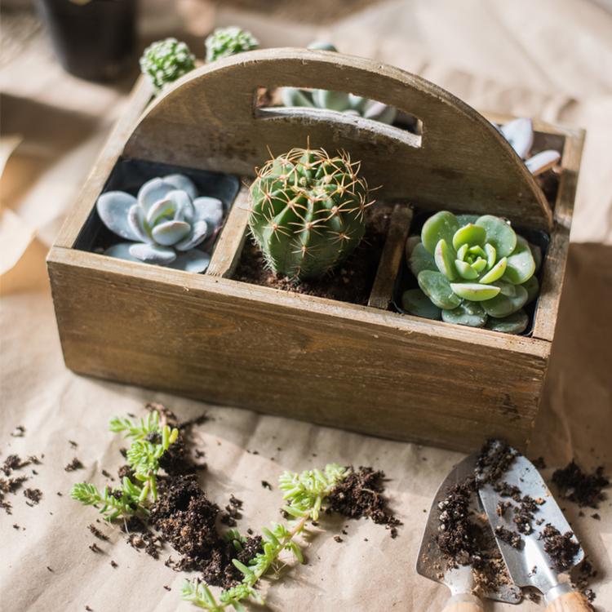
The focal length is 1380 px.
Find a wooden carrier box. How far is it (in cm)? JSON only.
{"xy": [301, 326], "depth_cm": 69.3}
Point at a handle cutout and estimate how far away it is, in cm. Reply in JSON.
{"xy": [343, 118], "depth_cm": 70.8}
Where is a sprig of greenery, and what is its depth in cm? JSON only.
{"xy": [139, 464], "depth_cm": 70.3}
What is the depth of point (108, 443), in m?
0.742
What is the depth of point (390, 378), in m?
0.707
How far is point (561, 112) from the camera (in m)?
0.934
